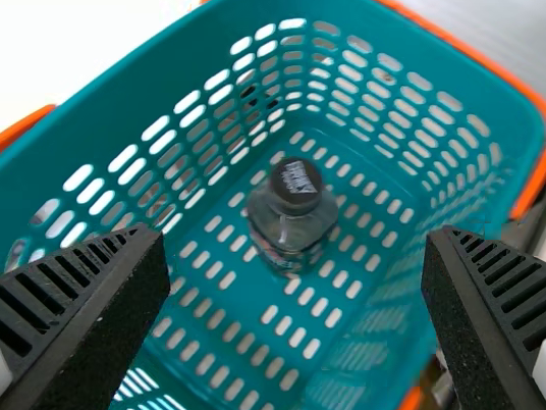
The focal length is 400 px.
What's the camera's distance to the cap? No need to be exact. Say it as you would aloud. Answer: Twenty-eight centimetres.
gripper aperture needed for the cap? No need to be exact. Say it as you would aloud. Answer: Three centimetres.
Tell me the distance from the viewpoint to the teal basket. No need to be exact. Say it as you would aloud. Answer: Forty-one centimetres.
